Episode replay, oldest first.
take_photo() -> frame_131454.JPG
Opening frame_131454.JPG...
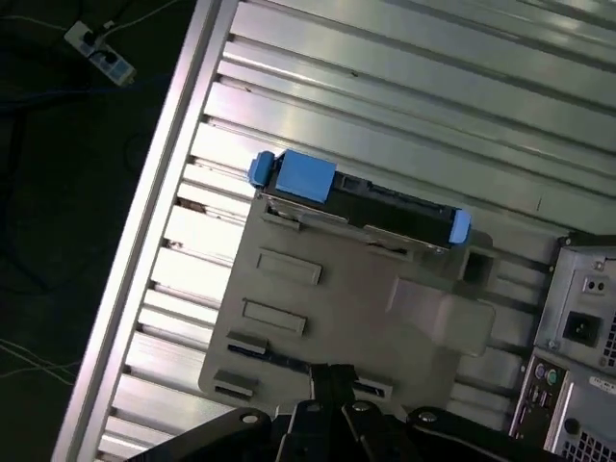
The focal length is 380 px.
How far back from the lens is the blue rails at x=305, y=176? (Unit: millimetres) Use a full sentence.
Measured from the camera, the blue rails at x=305, y=176 are 189mm away.
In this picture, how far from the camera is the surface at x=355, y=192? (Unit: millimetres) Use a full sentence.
From where the picture was taken, the surface at x=355, y=192 is about 193mm away.
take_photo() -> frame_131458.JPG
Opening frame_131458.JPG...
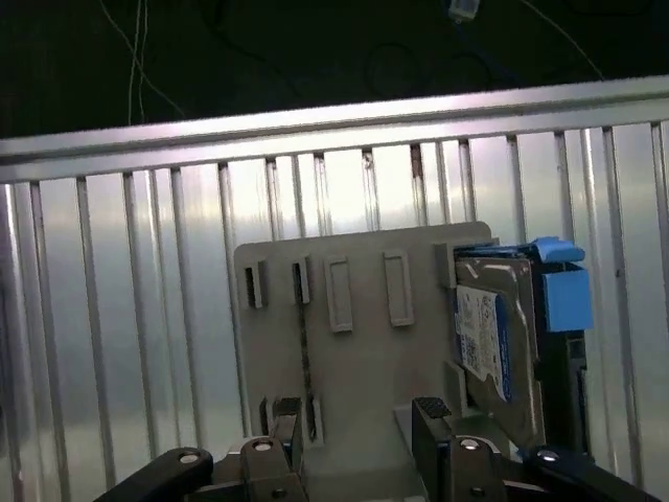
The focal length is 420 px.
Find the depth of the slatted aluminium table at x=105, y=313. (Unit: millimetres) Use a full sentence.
The distance from the camera to the slatted aluminium table at x=105, y=313 is 342mm.
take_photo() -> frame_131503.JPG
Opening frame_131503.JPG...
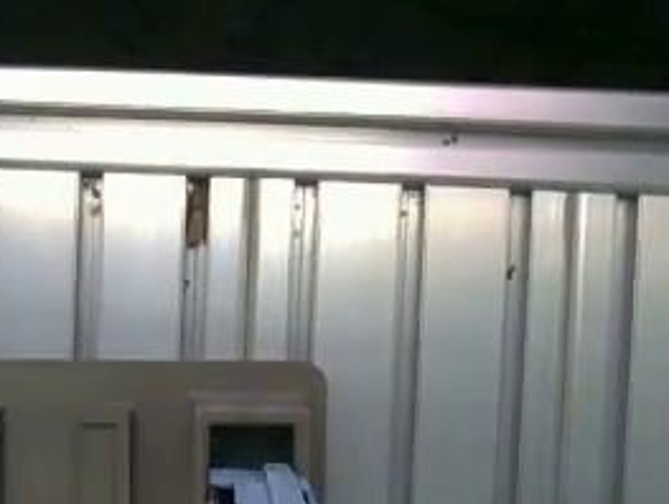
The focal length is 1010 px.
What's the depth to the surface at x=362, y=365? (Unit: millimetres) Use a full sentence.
Relative to the camera, the surface at x=362, y=365 sits at a depth of 378mm.
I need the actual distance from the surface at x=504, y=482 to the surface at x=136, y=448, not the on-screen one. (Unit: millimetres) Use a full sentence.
The segment joining the surface at x=504, y=482 and the surface at x=136, y=448 has a length of 138mm.
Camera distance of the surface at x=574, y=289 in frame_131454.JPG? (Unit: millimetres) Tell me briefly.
The surface at x=574, y=289 in frame_131454.JPG sits 328mm from the camera.
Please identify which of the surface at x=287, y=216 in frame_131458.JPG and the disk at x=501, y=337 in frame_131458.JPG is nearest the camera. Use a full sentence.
Between the disk at x=501, y=337 in frame_131458.JPG and the surface at x=287, y=216 in frame_131458.JPG, the nearer to the camera turns out to be the disk at x=501, y=337 in frame_131458.JPG.
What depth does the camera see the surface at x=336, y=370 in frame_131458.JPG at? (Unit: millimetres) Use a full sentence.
The z-distance from the camera to the surface at x=336, y=370 in frame_131458.JPG is 333mm.
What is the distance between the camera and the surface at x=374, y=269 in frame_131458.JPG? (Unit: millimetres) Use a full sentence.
Relative to the camera, the surface at x=374, y=269 in frame_131458.JPG sits at a depth of 331mm.
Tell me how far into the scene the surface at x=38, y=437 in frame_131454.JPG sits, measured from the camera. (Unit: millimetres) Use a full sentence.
The z-distance from the camera to the surface at x=38, y=437 in frame_131454.JPG is 1153mm.
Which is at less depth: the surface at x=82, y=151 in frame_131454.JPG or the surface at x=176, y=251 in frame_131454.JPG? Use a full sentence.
For the surface at x=82, y=151 in frame_131454.JPG versus the surface at x=176, y=251 in frame_131454.JPG, closer to the camera is the surface at x=176, y=251 in frame_131454.JPG.
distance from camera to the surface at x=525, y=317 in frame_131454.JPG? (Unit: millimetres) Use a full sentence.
The camera sees the surface at x=525, y=317 in frame_131454.JPG at a depth of 347mm.
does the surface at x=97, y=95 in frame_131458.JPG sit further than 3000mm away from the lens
nope
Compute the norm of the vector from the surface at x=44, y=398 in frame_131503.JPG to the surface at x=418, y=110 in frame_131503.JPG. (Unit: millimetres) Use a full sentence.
As the crow flies, the surface at x=44, y=398 in frame_131503.JPG to the surface at x=418, y=110 in frame_131503.JPG is 173mm.
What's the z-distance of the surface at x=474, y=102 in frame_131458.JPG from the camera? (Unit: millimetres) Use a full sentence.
The surface at x=474, y=102 in frame_131458.JPG lies at roughly 338mm from the camera.
